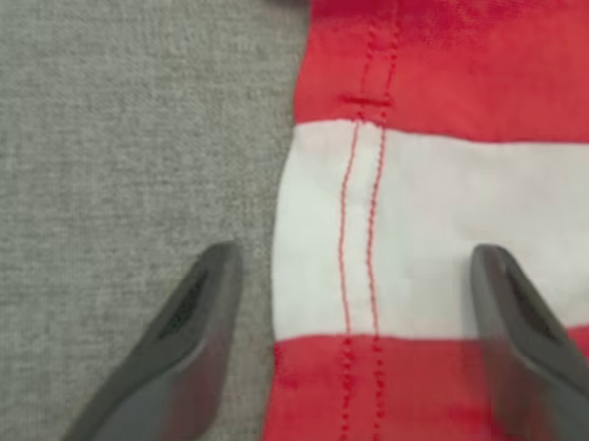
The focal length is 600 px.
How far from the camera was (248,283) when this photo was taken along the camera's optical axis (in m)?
0.101

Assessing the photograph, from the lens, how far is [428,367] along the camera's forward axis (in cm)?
9.5

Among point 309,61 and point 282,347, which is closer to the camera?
point 282,347

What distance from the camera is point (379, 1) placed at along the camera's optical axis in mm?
114

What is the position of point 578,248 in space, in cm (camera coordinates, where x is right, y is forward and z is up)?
(4.9, 9.8, -0.5)

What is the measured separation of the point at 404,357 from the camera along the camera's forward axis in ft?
0.314

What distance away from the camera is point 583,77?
10.7 centimetres

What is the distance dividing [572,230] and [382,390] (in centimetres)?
4.3

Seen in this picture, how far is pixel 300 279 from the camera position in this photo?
99mm

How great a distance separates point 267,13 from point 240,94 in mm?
22

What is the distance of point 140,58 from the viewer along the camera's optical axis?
0.380 feet

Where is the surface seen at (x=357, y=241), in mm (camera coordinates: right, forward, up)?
(11, 101, -3)

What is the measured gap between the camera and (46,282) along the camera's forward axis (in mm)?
97

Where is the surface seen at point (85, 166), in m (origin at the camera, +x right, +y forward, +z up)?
(-0.036, 0.105, 0.009)

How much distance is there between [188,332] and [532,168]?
2.66 inches

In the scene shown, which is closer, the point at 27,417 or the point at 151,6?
the point at 27,417

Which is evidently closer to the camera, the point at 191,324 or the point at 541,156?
the point at 191,324

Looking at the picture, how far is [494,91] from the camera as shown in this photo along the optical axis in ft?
0.358

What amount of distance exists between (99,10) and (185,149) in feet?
0.117

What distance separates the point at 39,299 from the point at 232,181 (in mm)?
37
